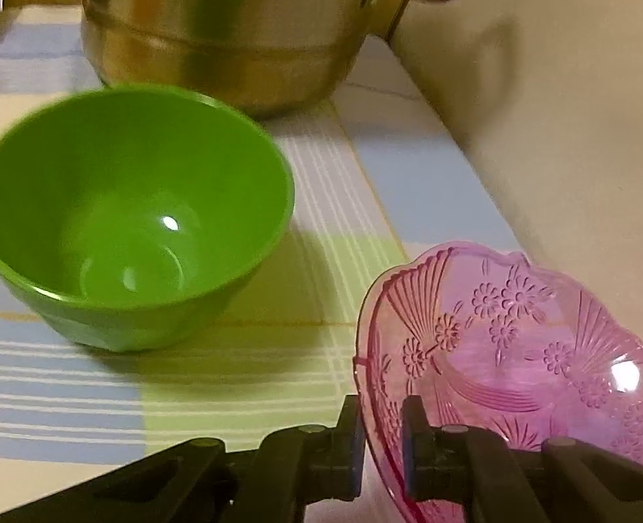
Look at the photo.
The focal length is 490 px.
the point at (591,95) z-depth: 31.8 centimeters.
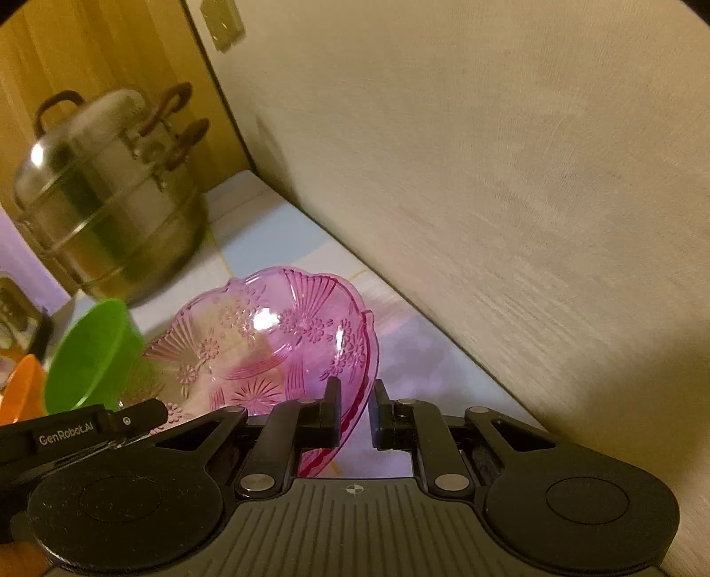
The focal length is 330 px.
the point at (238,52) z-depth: 29.8 centimeters.
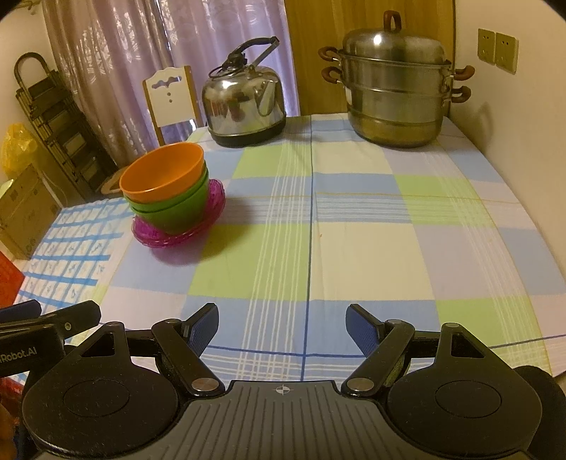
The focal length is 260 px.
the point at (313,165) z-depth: 55.7 centimeters.
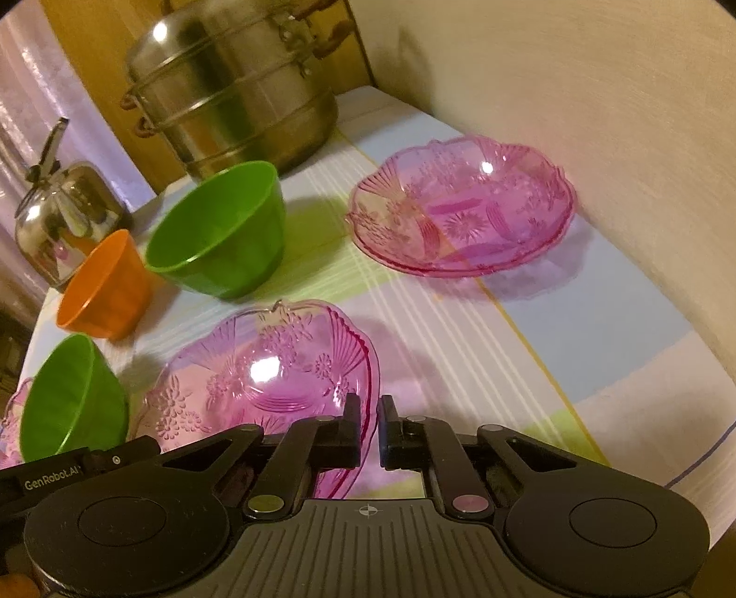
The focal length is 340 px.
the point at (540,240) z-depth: 21.4 centimeters.
